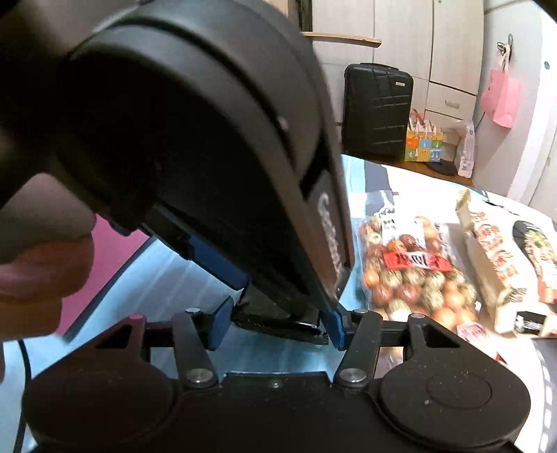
Depth check: which is nearer the camera, point (x=323, y=58) or point (x=489, y=199)?
Answer:
Point (x=489, y=199).
what depth is point (x=312, y=353) at
Give it in millimetres.
Answer:
About 158 millimeters.
What distance is point (x=359, y=96) from the camera at, in millimetres?
Answer:
About 1164 millimeters.
From the camera, how far is point (x=351, y=116), in millimetres?
Answer:
About 1256 millimeters.
Point (x=316, y=421) is how far from the camera, in millimetres?
Answer:
About 43 millimeters.
How far away from the viewer does point (x=456, y=208) sit, in millimetres?
Answer:
About 216 millimeters.
